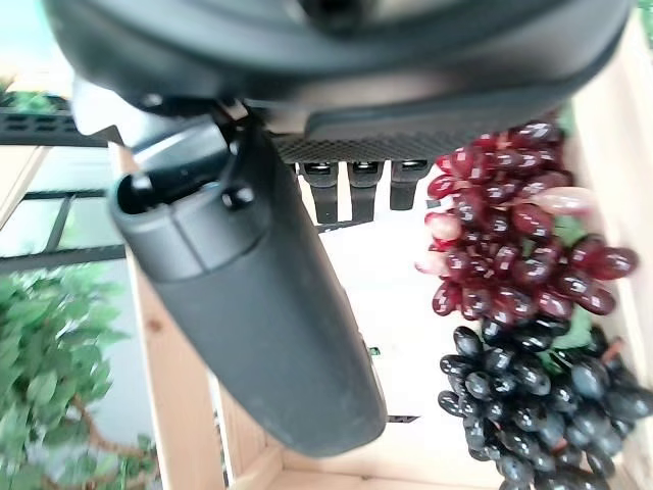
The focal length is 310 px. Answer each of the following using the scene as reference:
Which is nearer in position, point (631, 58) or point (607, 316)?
point (631, 58)

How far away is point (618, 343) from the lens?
20.4cm

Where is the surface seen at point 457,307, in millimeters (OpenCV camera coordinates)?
(107, 42, 247)

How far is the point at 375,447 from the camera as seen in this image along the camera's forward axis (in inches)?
11.88

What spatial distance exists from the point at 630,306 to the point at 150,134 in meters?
0.280

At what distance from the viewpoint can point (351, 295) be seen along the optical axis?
31.5 centimetres

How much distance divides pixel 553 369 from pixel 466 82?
233mm

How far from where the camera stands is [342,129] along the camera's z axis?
62 millimetres

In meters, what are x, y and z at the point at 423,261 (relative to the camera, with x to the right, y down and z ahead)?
(0.085, 0.006, 0.265)

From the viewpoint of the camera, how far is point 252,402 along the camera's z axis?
0.080 metres

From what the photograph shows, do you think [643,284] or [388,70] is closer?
[388,70]

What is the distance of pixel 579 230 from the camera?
0.222 meters

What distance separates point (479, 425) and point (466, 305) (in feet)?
0.283

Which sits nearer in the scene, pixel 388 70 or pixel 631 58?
pixel 388 70

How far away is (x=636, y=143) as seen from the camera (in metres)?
0.168

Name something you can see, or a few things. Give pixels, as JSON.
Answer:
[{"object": "red grapes", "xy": [510, 256]}]

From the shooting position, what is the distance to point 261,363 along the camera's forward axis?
7.0 centimetres

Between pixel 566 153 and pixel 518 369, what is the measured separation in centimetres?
16.3
